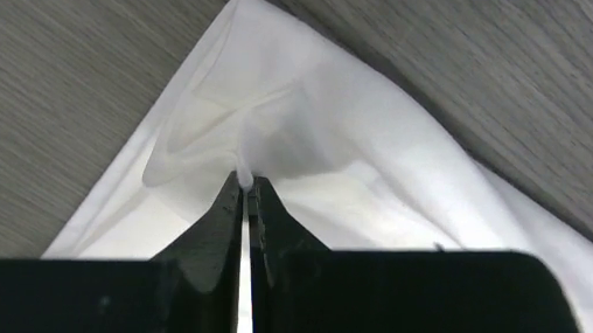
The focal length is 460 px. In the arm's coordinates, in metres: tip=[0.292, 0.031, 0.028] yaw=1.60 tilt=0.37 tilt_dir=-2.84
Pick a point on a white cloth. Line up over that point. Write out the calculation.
White cloth: at (270, 101)
Spot straight below the gripper: (252, 165)
Gap right in the picture ≈ 0.006 m
Gap up in the picture ≈ 0.024 m
Picture right, in the arm's axes = (cos(yaw), sin(yaw)) = (cos(1.60), sin(1.60)) = (-0.029, 1.000)
Picture up, in the arm's axes = (-sin(yaw), cos(yaw)) = (-1.000, -0.029)
Move = gap right × picture right + gap up × picture up = 0.006 × (-0.029, 1.000) + 0.024 × (-1.000, -0.029) = (-0.024, 0.005) m
New position = tip + move = (0.292, 0.031) + (-0.024, 0.005) = (0.268, 0.036) m
Distance to move = √((-0.024)² + 0.005²) = 0.025 m
Already lined up (within 0.02 m)? 0.025 ≥ 0.02, so no
